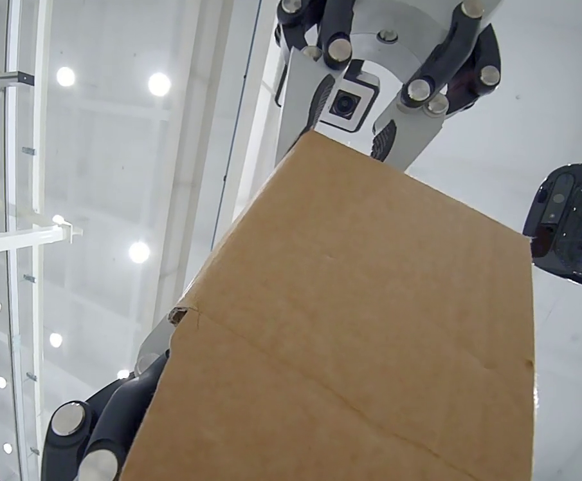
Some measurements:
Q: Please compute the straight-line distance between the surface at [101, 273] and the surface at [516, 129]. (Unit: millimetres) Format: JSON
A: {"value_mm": 4672}
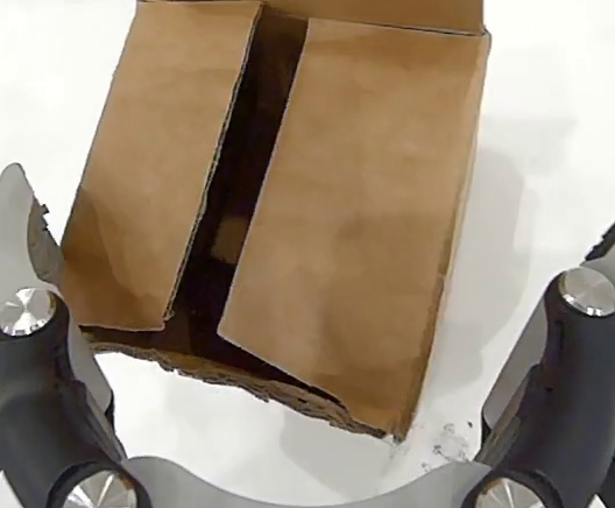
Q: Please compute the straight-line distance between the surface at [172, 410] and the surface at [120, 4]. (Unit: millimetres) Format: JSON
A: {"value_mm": 162}
